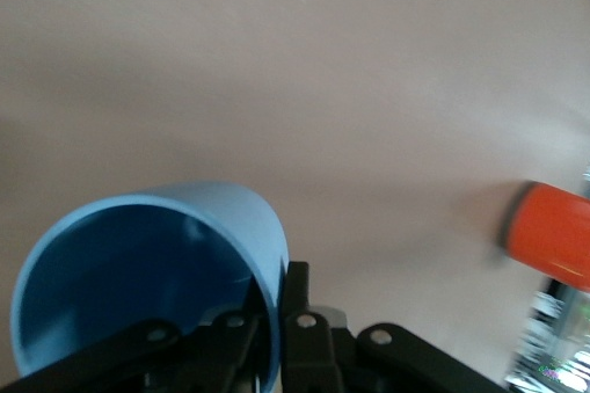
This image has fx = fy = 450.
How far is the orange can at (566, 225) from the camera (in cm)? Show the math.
Actual span ≈ 17.0 cm
Edge pixels: (544, 273), (580, 197)
Apparent span = √((580 - 544)² + (273 - 197)²) = 84 px
Depth = focal length · actual span / apparent span = 450 · 17.0 / 84 = 91.1 cm
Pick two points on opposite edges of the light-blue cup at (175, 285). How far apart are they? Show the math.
Actual span ≈ 7.8 cm
Edge pixels: (24, 265), (278, 299)
Apparent span = √((278 - 24)² + (299 - 265)²) = 256 px
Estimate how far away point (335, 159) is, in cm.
51.8
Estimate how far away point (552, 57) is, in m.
0.888
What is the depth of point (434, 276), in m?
0.801
